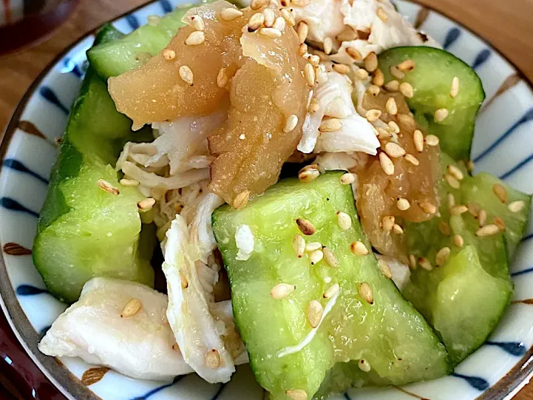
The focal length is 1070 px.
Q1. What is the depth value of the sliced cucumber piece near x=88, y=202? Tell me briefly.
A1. Somewhere near 7.7 inches.

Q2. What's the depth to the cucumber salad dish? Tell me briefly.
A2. Roughly 7.6 inches from the viewpoint.

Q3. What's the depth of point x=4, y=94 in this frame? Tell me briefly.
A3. 9.8 inches.

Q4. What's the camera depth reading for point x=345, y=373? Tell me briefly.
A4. 7.7 inches or so.

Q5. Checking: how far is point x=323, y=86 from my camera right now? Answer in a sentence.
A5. That's 8.2 inches.

